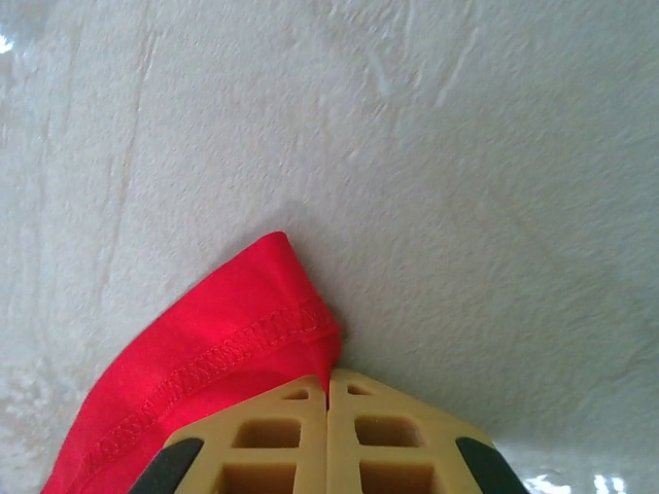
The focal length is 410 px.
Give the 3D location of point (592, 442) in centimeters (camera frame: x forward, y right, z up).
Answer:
(7.8, 5.1, -3.8)

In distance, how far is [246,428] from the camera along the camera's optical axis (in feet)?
0.231

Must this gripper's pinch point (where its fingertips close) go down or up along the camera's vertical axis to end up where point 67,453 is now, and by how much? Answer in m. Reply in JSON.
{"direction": "down", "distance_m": 0.034}

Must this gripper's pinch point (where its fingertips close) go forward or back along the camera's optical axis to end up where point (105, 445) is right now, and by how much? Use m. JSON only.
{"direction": "forward", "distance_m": 0.027}

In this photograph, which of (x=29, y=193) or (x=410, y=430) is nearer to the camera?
(x=410, y=430)

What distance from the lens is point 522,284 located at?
2.98 inches

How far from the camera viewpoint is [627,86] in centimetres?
6.4

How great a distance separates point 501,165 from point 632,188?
0.068ft

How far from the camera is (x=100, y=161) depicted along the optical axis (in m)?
0.104

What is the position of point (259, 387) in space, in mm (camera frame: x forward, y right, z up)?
(96, -16, -34)

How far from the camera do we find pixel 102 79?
0.098 m

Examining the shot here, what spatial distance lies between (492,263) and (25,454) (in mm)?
174

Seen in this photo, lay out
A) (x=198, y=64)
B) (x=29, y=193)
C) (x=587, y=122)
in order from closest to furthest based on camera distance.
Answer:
(x=587, y=122), (x=198, y=64), (x=29, y=193)

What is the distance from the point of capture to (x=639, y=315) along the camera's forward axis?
0.070 metres

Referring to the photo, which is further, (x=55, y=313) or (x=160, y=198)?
(x=55, y=313)

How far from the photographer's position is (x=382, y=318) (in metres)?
0.087

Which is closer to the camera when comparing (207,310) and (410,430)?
(410,430)

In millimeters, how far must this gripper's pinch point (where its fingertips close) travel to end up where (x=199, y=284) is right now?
41

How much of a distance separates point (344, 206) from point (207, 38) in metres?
0.047

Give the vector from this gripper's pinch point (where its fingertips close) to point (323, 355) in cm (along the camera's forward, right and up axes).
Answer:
(-0.5, -0.1, 0.9)

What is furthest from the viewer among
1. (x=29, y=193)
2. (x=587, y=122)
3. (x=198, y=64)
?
(x=29, y=193)

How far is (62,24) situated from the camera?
99mm

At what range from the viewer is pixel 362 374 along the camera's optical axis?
0.092 metres

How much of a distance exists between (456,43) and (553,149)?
2.5 centimetres

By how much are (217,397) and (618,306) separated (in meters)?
0.089

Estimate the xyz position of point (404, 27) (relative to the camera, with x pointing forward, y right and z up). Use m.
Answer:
(0.073, 0.014, 0.039)
